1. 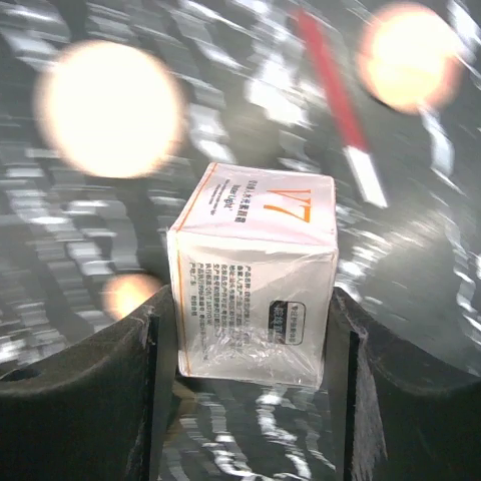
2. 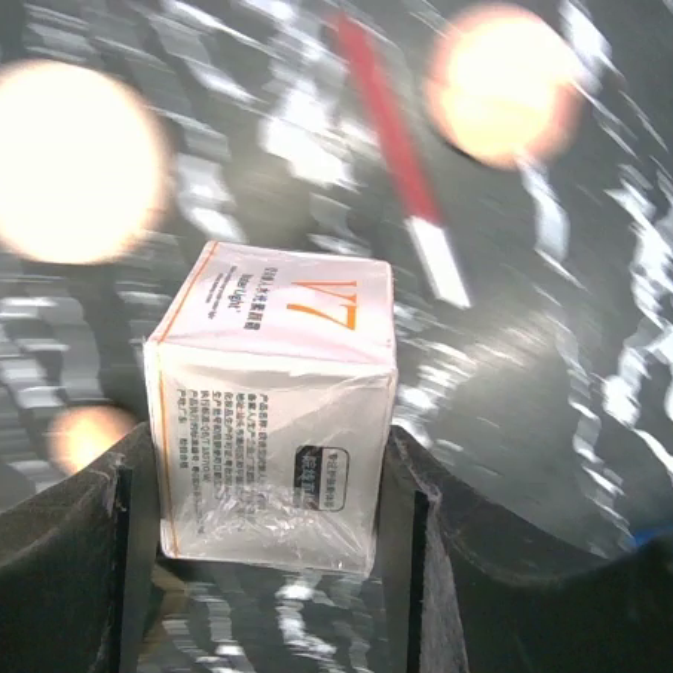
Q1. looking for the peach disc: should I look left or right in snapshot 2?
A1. left

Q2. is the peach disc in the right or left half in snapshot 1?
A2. left

